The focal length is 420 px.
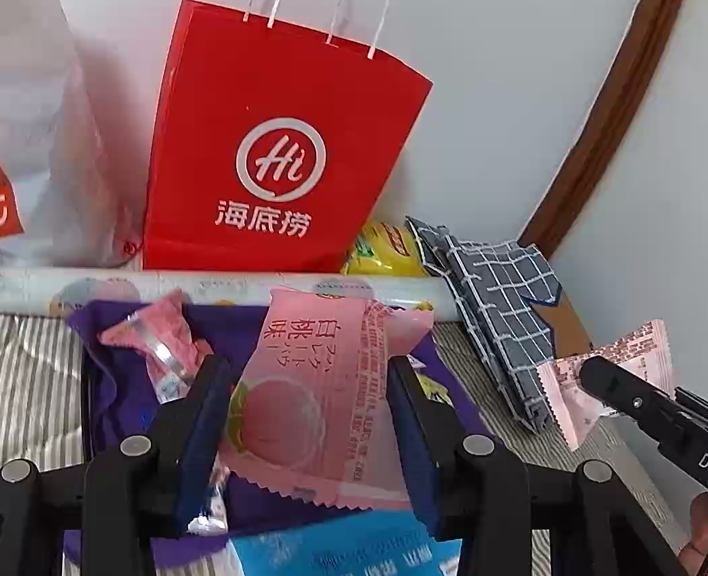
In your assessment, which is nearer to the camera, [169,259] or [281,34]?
[281,34]

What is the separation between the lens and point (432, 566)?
21.8 cm

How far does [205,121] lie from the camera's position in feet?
1.02

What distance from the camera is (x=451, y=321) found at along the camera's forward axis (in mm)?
554

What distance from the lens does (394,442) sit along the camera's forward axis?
105mm

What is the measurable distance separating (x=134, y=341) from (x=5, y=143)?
0.18m

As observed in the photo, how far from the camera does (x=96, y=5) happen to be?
269mm

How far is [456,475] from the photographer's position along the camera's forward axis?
0.246 feet

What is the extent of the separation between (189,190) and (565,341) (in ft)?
1.82

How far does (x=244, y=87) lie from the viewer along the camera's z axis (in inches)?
11.96

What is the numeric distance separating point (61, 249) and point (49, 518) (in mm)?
321

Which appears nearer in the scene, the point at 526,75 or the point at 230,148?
the point at 230,148

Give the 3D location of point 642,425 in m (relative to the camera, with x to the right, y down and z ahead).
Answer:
(0.143, 0.069, 0.160)

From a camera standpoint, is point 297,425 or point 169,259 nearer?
point 297,425

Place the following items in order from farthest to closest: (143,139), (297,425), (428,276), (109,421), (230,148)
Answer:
(428,276) → (143,139) → (230,148) → (109,421) → (297,425)

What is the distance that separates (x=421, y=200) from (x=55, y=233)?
49.8 cm

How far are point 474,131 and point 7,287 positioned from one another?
605 millimetres

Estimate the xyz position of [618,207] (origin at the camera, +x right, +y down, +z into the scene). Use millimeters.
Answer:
(483, -133, 634)

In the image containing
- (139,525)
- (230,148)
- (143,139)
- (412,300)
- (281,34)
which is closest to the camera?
(139,525)

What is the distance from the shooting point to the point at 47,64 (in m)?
0.20

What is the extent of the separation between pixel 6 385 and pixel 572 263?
33.70 inches

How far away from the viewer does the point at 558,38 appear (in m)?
0.49

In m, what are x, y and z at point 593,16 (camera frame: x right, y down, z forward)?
(0.403, -0.417, 0.481)
